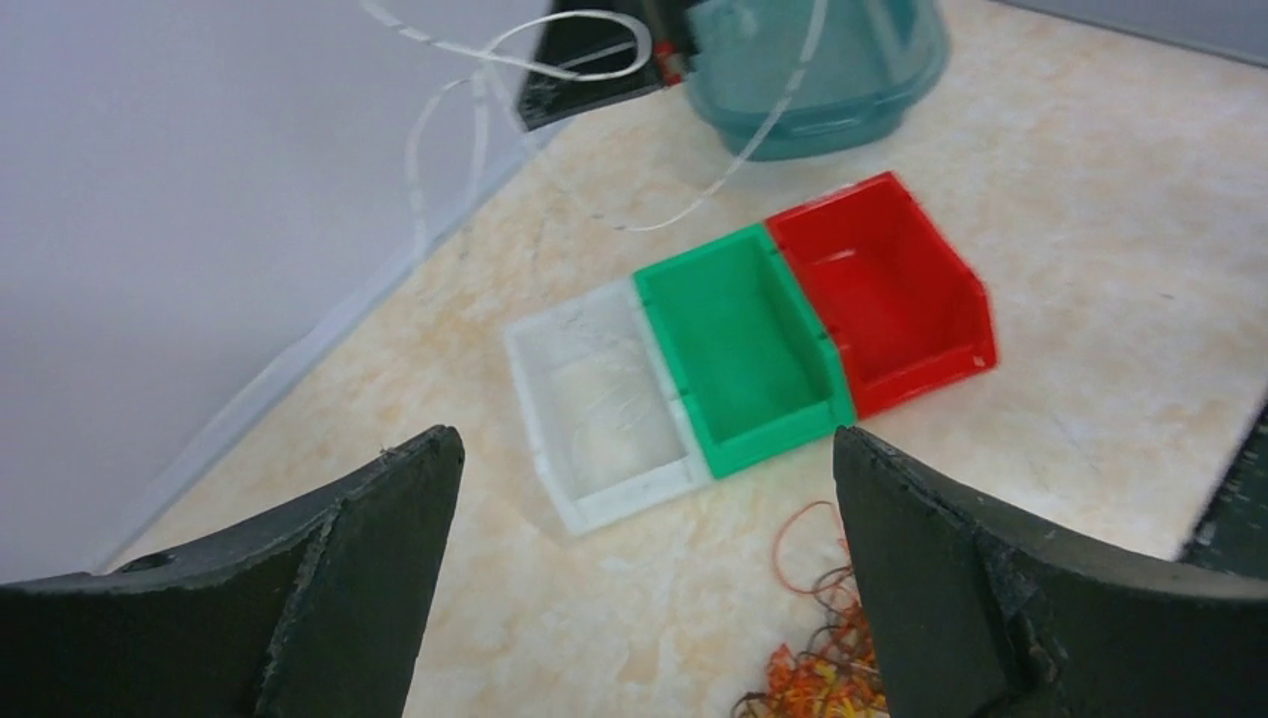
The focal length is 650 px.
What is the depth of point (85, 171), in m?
0.482
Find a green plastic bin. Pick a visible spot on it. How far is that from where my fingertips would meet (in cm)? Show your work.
Where the fingertips would meet: pixel (644, 443), depth ≈ 14.9 cm
Green plastic bin: pixel (746, 344), depth ≈ 58.2 cm
Forward = object depth - fingertip depth = 58.2 - 14.9 = 43.3 cm
Right of the fingertips ≈ 9.2 cm
Down from the fingertips ≈ -3.2 cm
Distance = sqrt(forward^2 + right^2 + down^2) = sqrt(43.3^2 + 9.2^2 + (-3.2)^2) = 44.4 cm
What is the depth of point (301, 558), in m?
0.082
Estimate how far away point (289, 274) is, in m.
0.648
